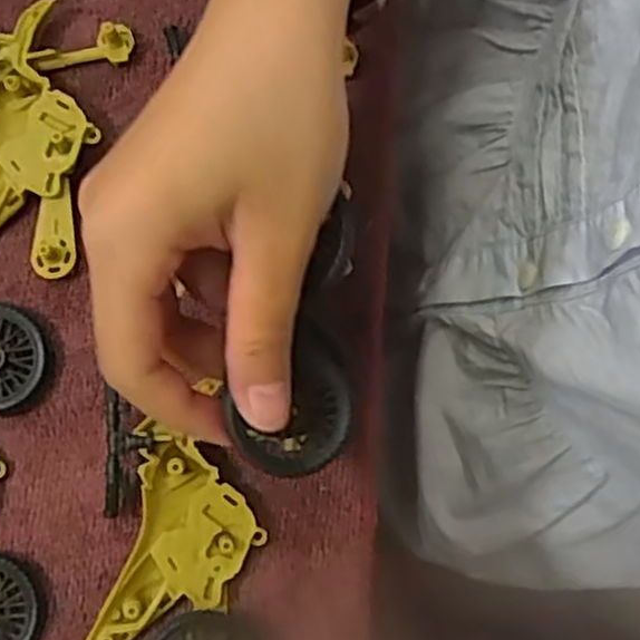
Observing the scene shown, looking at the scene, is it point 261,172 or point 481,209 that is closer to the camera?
point 261,172

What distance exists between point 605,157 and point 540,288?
0.206 feet

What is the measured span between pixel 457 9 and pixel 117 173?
0.293 m

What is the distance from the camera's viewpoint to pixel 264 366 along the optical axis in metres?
0.224

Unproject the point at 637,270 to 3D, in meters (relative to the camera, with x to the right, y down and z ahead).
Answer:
(0.107, -0.017, 0.280)

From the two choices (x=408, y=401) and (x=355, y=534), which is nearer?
(x=355, y=534)

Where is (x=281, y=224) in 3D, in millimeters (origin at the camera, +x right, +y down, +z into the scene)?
(-10, -25, 206)

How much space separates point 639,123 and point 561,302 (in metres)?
0.083

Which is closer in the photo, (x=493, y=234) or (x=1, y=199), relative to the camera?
(x=1, y=199)

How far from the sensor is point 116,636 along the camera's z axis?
0.853 feet

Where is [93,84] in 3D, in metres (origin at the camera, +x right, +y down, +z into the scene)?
(-0.086, -0.089, 0.301)

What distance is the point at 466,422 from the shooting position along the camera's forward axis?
0.415 meters

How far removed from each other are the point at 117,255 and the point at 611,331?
192 millimetres

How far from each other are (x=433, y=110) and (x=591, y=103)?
0.112m

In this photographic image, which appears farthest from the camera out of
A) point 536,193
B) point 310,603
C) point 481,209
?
point 481,209

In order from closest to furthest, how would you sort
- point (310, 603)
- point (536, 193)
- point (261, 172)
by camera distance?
1. point (261, 172)
2. point (310, 603)
3. point (536, 193)

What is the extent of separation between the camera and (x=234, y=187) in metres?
0.198

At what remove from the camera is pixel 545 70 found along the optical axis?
358 millimetres

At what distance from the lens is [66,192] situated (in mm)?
286

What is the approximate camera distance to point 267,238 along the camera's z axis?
0.207 meters

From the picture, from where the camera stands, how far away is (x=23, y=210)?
0.287 m

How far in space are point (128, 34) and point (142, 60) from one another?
0.011 metres

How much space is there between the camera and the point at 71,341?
0.284m
